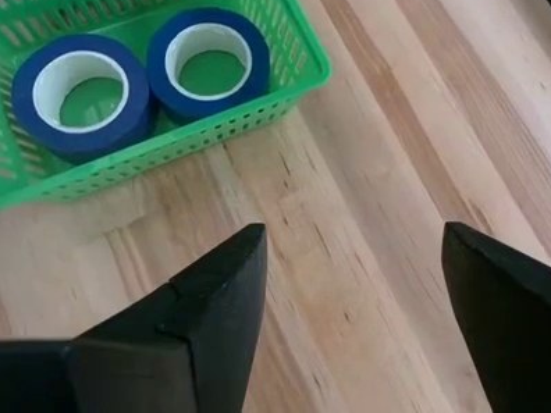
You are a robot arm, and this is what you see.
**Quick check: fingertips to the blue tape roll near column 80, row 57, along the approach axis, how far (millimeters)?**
127 mm

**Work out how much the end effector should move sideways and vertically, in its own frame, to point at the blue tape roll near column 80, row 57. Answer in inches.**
left by 5.0 in and up by 1.1 in

